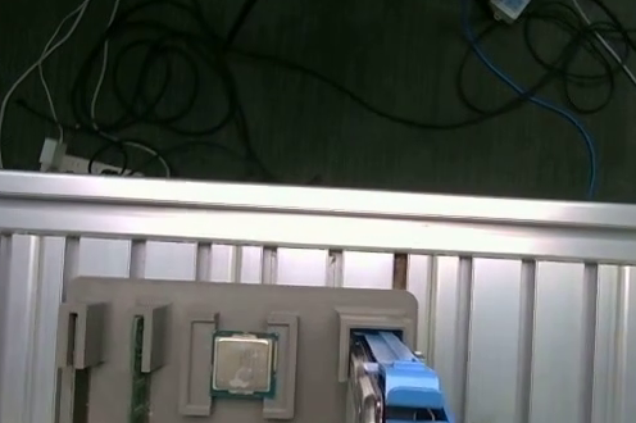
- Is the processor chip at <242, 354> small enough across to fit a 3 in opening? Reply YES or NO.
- YES
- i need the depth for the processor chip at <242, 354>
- I'd estimate 28.8 cm.
